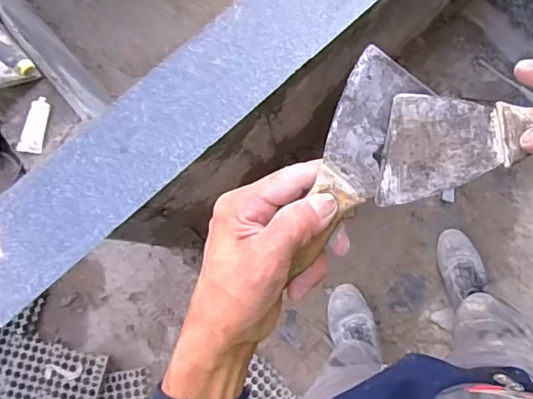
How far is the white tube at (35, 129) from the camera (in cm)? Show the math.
Edges: (44, 96), (24, 153)
Actual span ~ 11.0 cm
Span in the image = sqrt((44 - 24)**2 + (153 - 96)**2) = 60 px
Focal length ~ 500 px
Depth = focal length * actual span / span in the image = 500 * 11.0 / 60 = 91.7 cm
